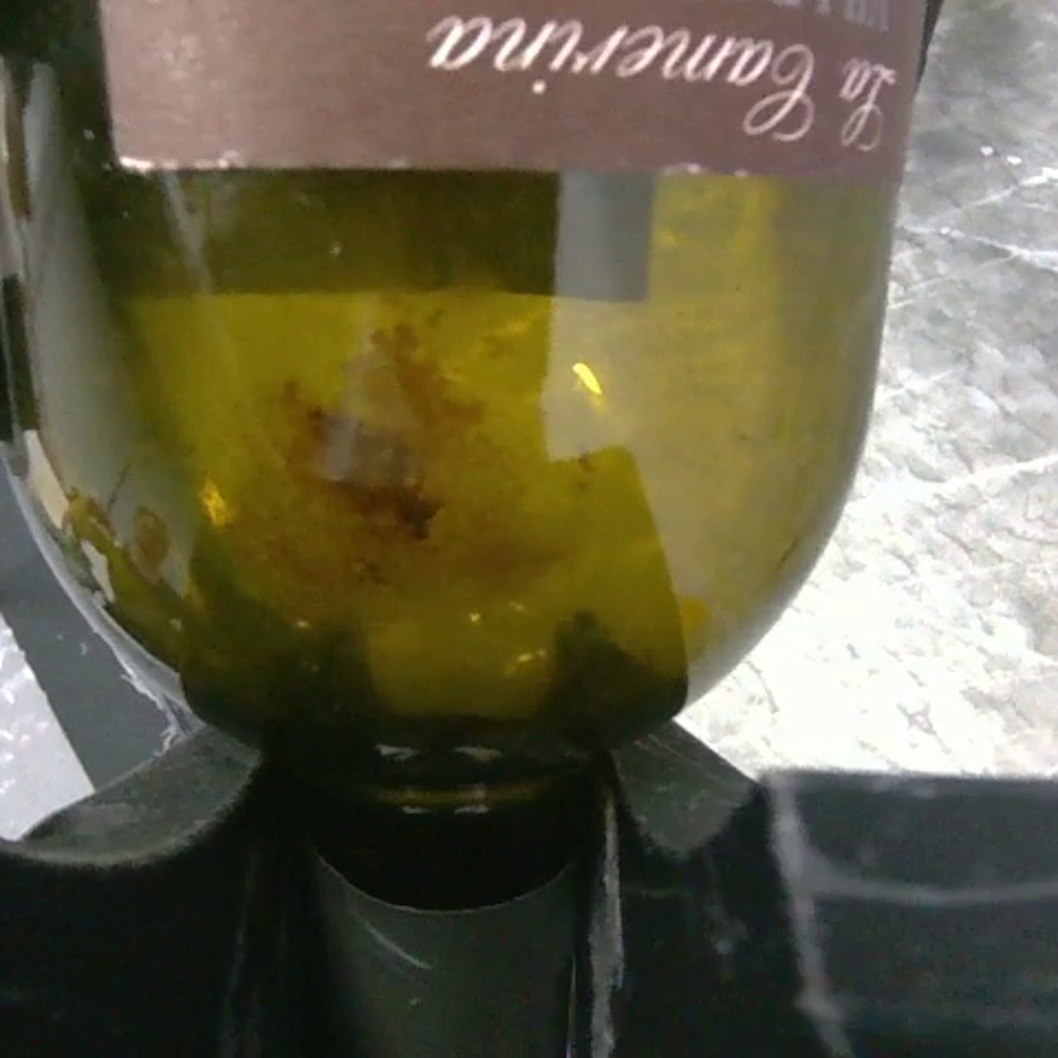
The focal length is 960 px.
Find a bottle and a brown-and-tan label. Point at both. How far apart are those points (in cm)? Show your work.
Bottle: at (433, 265), depth ≈ 6.5 cm
Brown-and-tan label: at (602, 87), depth ≈ 6.4 cm
Gap across the image ≈ 1.6 cm
Depth gap = 6.5 − 6.4 = 0.1 cm
Distance = √(gap across the image² + depth gap²) = √(1.6² + 0.1²) = 1.6 cm
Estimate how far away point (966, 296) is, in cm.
37.2
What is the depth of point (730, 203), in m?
0.070
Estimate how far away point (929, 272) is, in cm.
37.7
